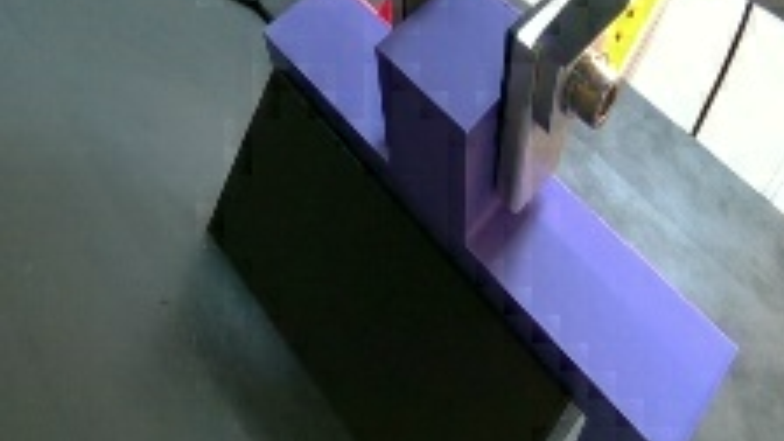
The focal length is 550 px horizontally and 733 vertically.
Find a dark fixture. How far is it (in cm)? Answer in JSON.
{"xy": [351, 379], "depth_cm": 16.0}
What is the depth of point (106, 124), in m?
0.194
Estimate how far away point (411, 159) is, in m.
0.144
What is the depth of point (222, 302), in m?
0.164
